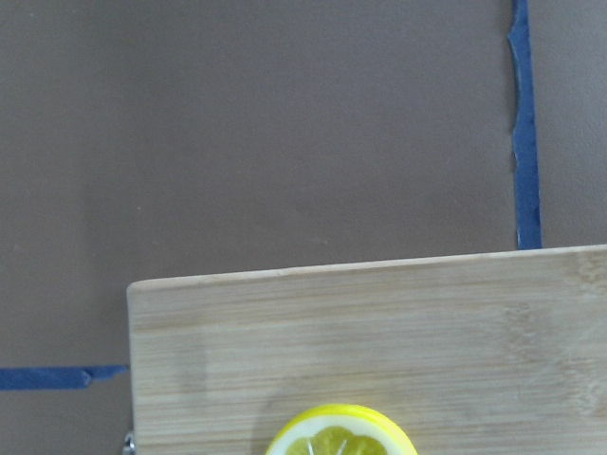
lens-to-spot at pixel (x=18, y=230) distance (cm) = 20.2
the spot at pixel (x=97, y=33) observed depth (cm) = 20.4
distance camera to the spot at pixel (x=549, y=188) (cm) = 18.9
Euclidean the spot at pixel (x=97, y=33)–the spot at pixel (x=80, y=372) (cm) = 15.6
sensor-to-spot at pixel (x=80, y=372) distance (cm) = 19.8
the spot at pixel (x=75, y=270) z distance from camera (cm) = 20.0
